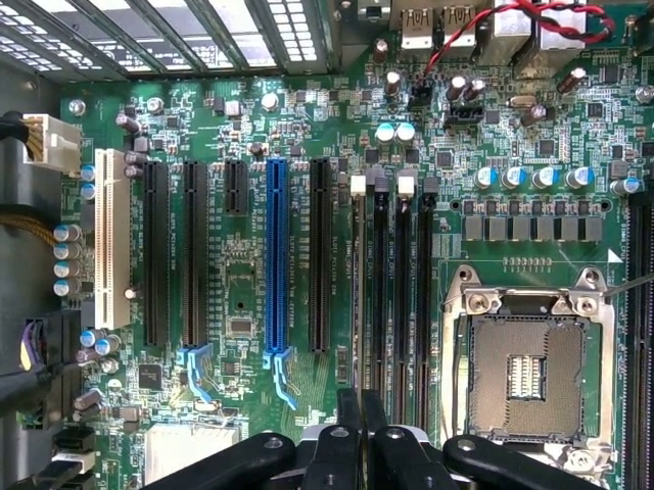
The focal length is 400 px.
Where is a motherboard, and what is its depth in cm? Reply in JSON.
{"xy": [280, 242], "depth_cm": 19.0}
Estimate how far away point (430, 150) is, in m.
0.189
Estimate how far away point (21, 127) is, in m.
0.162
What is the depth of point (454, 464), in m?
0.091
